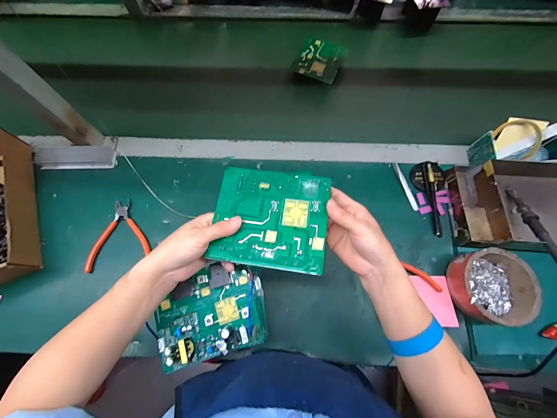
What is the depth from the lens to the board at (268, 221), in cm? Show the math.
Edges: (214, 209), (327, 226)
True size across the view ≈ 13.2 cm
Size in the image = √((327 − 214)² + (226 − 209)²) = 114 px
Focal length ≈ 250 px
Distance = focal length × true size ÷ size in the image = 250 × 13.2 ÷ 114 = 28.9 cm
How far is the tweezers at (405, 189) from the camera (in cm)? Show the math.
Edges: (394, 162), (417, 211)
True size across the view ≈ 11.4 cm
Size in the image = √((417 − 394)² + (211 − 162)²) = 54 px
Distance = focal length × true size ÷ size in the image = 250 × 11.4 ÷ 54 = 52.8 cm
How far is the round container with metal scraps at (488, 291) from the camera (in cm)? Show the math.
Edges: (447, 287), (540, 287)
True size across the view ≈ 16.3 cm
Size in the image = 540 − 447 = 93 px
Distance = focal length × true size ÷ size in the image = 250 × 16.3 ÷ 93 = 43.8 cm
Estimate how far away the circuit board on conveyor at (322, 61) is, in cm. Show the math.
Edges: (299, 53), (339, 67)
True size across the view ≈ 10.8 cm
Size in the image = √((339 − 299)² + (67 − 53)²) = 42 px
Distance = focal length × true size ÷ size in the image = 250 × 10.8 ÷ 42 = 64.3 cm
